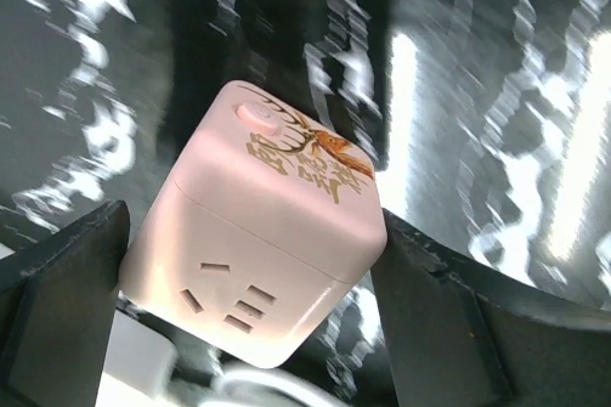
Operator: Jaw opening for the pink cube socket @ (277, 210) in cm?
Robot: 5.4 cm.
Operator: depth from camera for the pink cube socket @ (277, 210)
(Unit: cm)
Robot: 11.1 cm.
